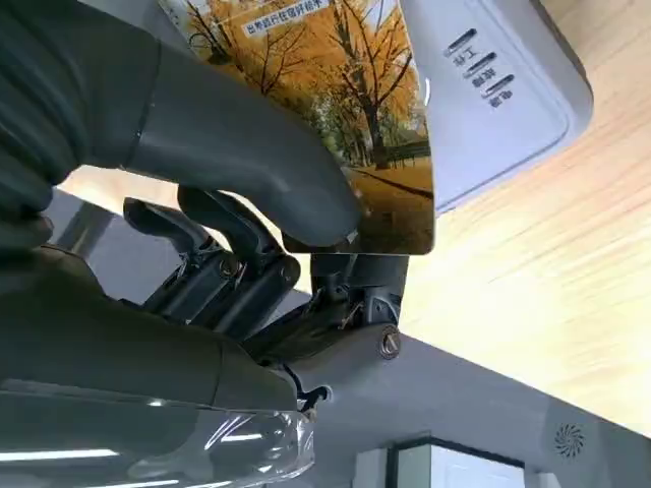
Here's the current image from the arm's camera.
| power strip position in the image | no power strip visible |
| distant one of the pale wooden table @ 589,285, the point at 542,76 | the pale wooden table @ 589,285 |
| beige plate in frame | NO |
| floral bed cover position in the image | not visible |
